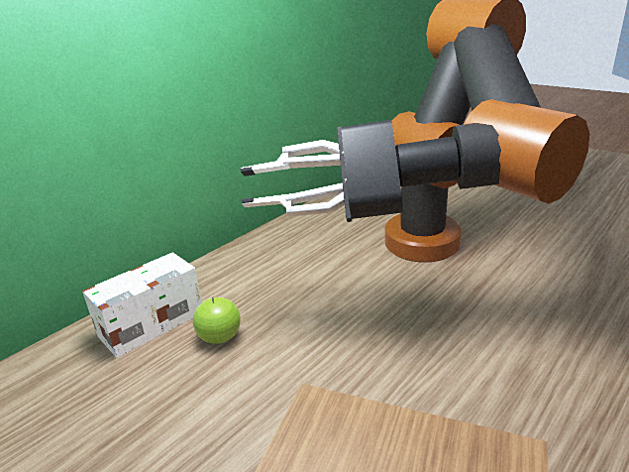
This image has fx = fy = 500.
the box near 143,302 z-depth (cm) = 64
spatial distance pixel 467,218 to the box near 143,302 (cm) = 59
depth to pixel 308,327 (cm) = 67
